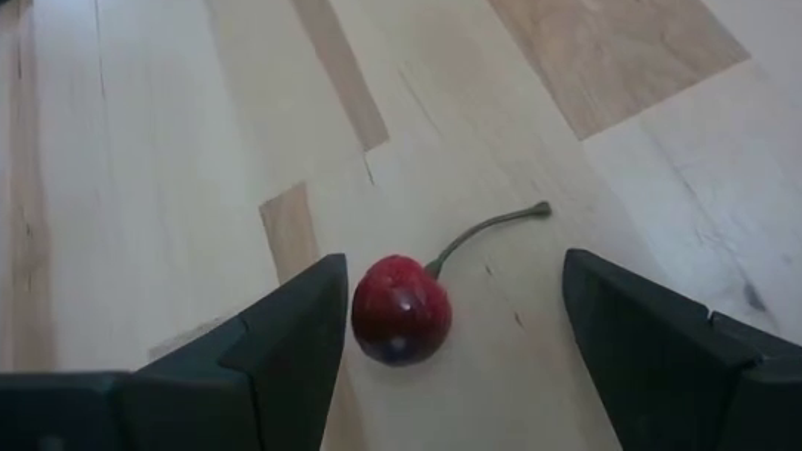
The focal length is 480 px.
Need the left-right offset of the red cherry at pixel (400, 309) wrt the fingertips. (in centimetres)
1.3 centimetres left.
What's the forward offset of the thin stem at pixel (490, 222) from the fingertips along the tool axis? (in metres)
0.008 metres.
